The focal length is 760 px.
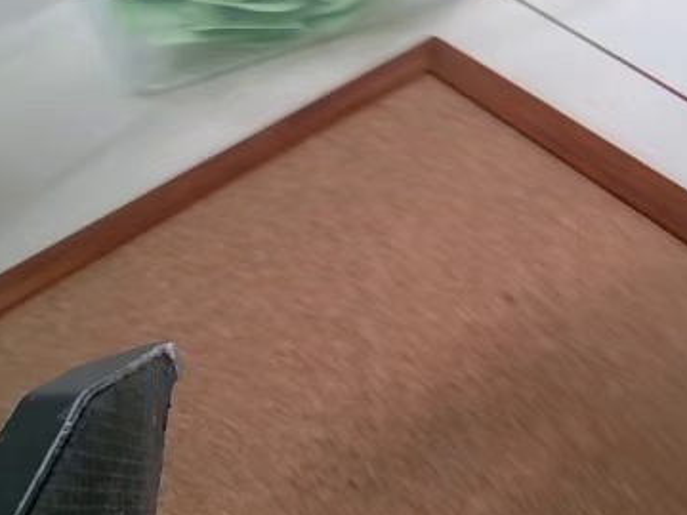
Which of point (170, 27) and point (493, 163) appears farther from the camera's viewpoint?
point (170, 27)

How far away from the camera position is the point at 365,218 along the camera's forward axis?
0.267 meters

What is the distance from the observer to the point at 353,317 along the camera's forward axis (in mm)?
238

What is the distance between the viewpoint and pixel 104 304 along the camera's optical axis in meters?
0.266

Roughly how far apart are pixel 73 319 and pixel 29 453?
0.207 meters

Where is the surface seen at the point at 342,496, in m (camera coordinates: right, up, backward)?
(0.000, -0.064, -0.197)

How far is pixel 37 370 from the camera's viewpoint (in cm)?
25.0

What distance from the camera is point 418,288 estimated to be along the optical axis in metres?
0.241

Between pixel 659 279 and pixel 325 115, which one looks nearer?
pixel 659 279

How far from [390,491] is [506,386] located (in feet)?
0.148

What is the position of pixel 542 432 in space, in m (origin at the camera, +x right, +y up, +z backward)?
(0.054, -0.047, -0.198)

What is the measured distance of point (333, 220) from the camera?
0.270 meters

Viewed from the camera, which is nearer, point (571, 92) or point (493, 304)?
point (493, 304)

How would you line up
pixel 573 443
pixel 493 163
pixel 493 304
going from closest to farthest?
1. pixel 573 443
2. pixel 493 304
3. pixel 493 163

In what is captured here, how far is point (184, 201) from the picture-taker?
295 millimetres

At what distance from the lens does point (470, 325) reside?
227 mm

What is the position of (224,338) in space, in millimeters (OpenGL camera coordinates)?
(-38, -26, -243)

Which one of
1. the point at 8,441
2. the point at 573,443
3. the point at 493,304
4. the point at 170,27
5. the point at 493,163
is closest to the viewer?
the point at 8,441

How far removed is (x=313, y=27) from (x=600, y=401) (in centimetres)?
24.2

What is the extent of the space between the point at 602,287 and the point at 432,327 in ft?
0.175

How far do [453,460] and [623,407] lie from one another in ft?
0.159

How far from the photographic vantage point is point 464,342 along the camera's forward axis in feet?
0.733

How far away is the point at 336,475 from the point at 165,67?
0.787 feet
